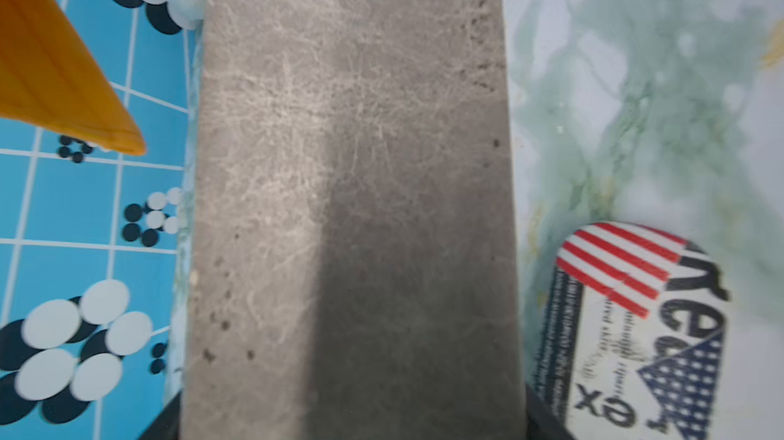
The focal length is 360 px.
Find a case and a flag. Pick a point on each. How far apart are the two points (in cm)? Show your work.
Case: pixel (348, 147), depth: about 7.3 cm
Flag: pixel (630, 358), depth: about 14.8 cm
Gap across the image: about 13.7 cm
Depth gap = 14.8 - 7.3 = 7.5 cm
Straight-line distance = sqrt(gap across the image^2 + depth gap^2) = sqrt(13.7^2 + 7.5^2) = 15.6 cm
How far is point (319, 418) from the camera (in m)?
0.07
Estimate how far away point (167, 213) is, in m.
0.57
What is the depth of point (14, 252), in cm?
44.5
